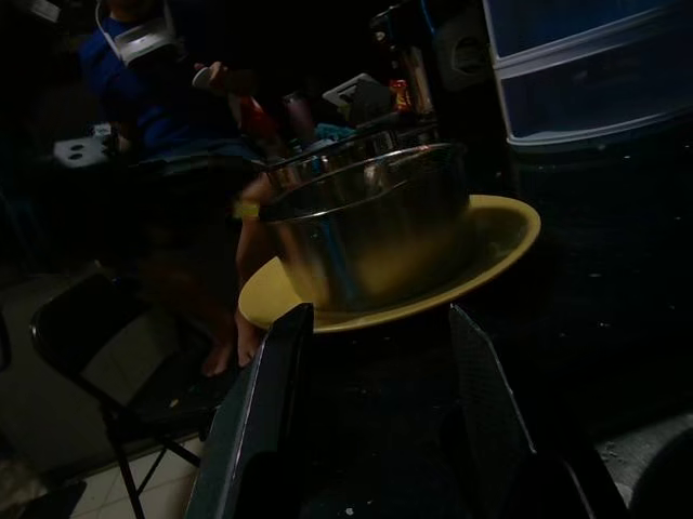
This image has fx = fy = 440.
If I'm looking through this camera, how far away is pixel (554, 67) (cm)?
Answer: 47.9 cm
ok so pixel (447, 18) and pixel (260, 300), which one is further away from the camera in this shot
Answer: pixel (447, 18)
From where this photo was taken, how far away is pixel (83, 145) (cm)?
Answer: 21.7 cm
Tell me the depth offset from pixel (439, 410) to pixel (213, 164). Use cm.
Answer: 9.0 cm
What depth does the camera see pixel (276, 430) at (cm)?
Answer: 6.7 cm
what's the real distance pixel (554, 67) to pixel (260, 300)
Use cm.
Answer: 41.1 cm
